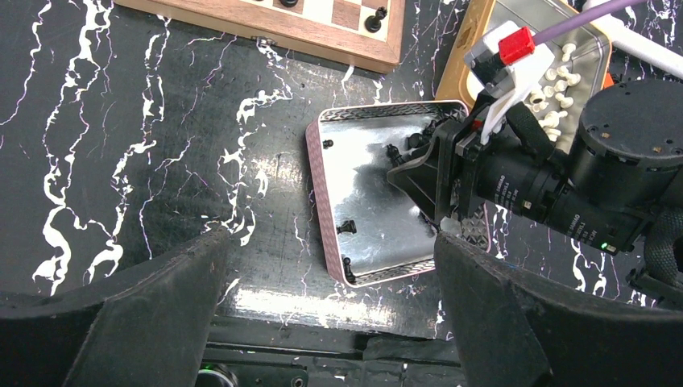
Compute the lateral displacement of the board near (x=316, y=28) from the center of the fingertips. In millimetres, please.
Roughly 17 millimetres left.

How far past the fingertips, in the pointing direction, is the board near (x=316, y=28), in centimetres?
It's 28 centimetres.

